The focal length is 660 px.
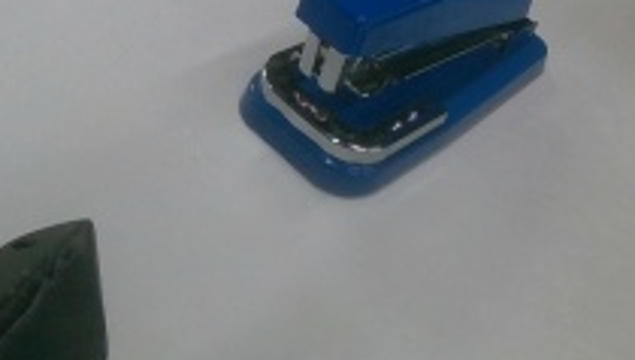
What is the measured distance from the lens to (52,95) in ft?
0.693

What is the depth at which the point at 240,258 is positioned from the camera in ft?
0.604

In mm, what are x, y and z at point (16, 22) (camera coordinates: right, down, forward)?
(-105, -55, 231)

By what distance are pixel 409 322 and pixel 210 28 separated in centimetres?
13.7

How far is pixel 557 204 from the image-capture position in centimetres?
23.0

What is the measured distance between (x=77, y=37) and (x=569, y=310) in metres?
0.188

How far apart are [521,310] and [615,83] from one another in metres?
0.147

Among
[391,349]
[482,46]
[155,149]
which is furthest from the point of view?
[482,46]

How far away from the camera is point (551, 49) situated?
300 mm

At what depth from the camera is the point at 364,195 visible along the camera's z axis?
21.1 cm

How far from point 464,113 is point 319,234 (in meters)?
0.077

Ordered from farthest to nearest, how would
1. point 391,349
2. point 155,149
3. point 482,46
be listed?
point 482,46 > point 155,149 > point 391,349

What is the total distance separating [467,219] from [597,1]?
19.3 cm

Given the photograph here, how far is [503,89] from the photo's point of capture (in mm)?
254

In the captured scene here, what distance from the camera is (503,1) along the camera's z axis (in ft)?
0.798

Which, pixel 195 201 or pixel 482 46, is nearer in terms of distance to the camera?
pixel 195 201

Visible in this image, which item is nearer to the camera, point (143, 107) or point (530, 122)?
point (143, 107)

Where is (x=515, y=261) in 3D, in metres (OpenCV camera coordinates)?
(0.063, 0.026, 0.207)

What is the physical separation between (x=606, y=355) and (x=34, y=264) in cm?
16.7

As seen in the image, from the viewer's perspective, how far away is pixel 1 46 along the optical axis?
22.1 cm

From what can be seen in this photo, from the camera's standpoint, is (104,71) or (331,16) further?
(104,71)

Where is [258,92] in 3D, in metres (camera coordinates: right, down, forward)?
(-0.019, -0.029, 0.218)

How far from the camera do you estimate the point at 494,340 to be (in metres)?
0.185
